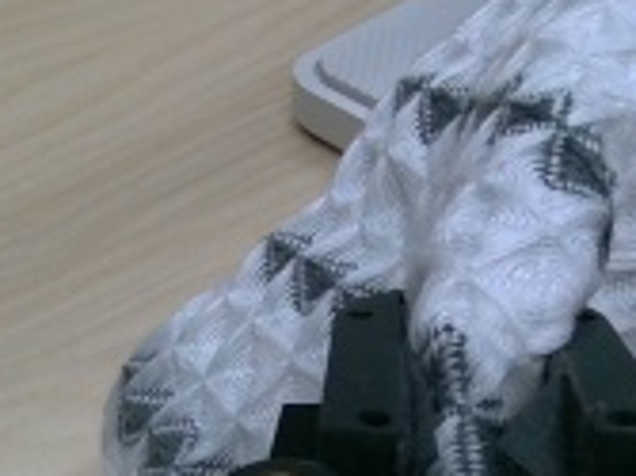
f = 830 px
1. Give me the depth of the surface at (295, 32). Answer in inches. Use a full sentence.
The surface at (295, 32) is at a depth of 12 inches.
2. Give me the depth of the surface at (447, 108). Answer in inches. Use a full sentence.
The surface at (447, 108) is at a depth of 5 inches.
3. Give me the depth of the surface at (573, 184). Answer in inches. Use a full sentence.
The surface at (573, 184) is at a depth of 4 inches.
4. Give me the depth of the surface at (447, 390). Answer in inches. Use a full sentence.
The surface at (447, 390) is at a depth of 3 inches.
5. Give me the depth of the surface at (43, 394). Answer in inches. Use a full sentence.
The surface at (43, 394) is at a depth of 8 inches.
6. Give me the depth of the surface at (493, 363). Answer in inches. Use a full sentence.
The surface at (493, 363) is at a depth of 3 inches.
